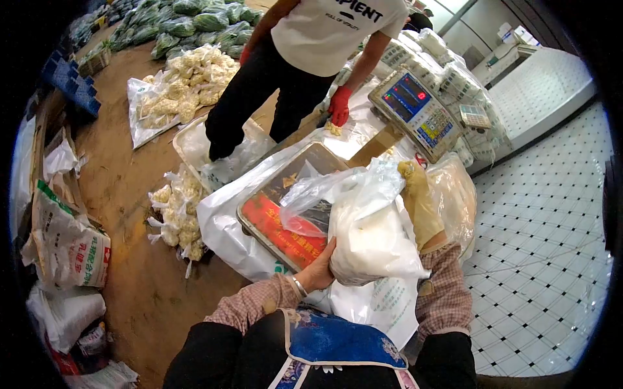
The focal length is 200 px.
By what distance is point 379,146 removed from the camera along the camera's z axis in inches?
22.44

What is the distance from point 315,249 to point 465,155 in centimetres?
132.2

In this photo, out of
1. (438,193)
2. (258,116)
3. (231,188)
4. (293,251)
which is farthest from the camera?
(258,116)

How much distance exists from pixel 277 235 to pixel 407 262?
0.291 meters

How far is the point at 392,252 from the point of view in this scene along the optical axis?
27.9cm

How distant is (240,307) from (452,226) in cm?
75.0

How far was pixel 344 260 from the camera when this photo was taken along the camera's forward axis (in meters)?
0.325

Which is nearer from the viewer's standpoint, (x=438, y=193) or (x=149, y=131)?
(x=438, y=193)

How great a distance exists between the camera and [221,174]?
0.914 m

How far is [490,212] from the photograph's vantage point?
37.17 inches

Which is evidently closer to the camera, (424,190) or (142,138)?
(424,190)

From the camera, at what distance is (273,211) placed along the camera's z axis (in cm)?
46.9

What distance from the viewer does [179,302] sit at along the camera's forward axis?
38.36 inches

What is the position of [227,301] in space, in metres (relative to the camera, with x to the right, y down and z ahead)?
(-0.158, 0.172, 0.309)

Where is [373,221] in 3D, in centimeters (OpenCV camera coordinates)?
(10.3, 2.7, 33.8)

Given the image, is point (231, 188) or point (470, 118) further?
point (470, 118)

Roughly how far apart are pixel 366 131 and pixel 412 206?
59.6 centimetres

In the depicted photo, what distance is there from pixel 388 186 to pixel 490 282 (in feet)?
2.925

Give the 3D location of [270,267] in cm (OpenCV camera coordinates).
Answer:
(-11.8, 16.1, 50.4)

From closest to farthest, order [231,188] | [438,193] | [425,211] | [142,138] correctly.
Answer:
1. [425,211]
2. [231,188]
3. [438,193]
4. [142,138]

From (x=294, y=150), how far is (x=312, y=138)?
0.108m

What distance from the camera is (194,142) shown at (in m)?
0.877

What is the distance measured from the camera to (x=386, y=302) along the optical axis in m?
0.588
